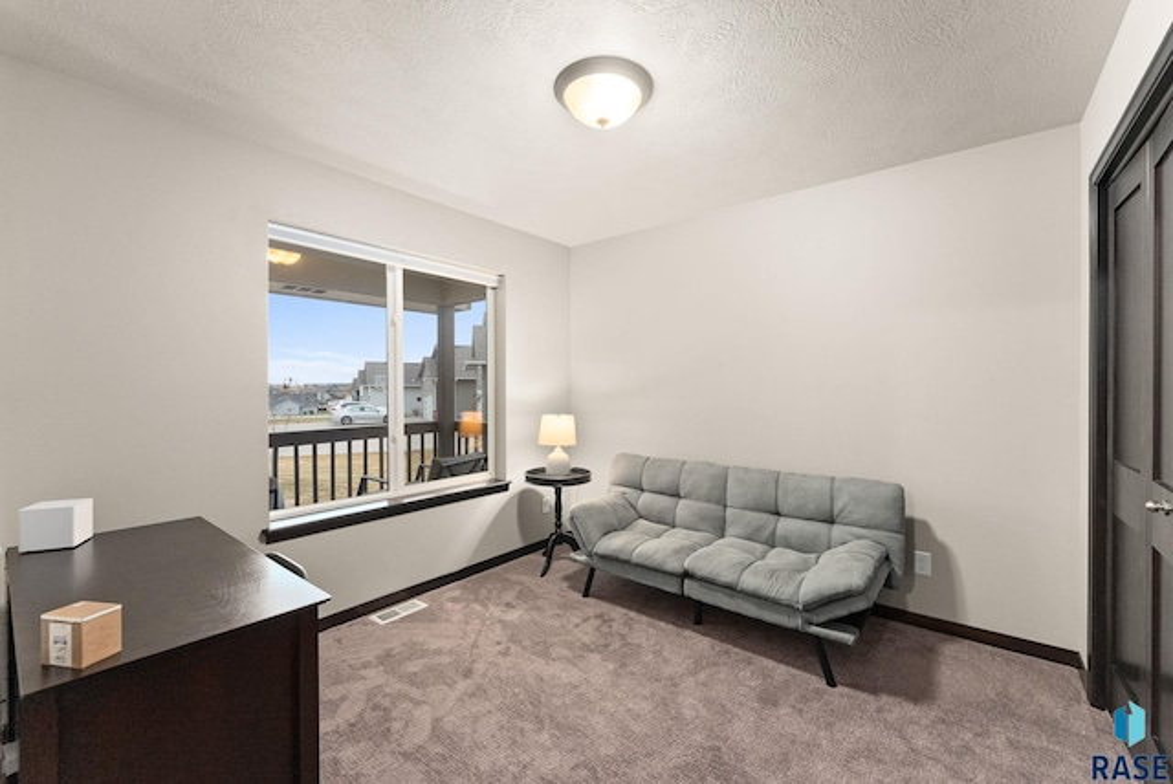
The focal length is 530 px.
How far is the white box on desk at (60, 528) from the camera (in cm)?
177.7
